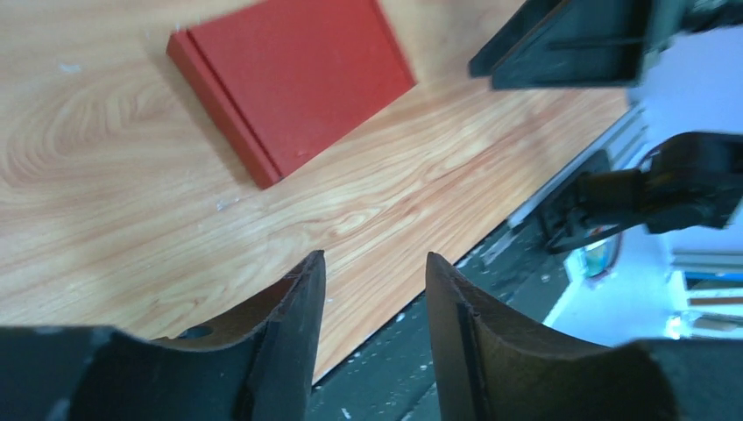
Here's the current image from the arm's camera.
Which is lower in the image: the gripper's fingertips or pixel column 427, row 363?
pixel column 427, row 363

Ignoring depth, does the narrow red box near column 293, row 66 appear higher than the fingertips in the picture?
yes

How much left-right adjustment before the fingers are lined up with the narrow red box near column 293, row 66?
left: 1.7 in

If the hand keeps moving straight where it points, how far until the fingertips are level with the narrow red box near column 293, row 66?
around 4.2 in

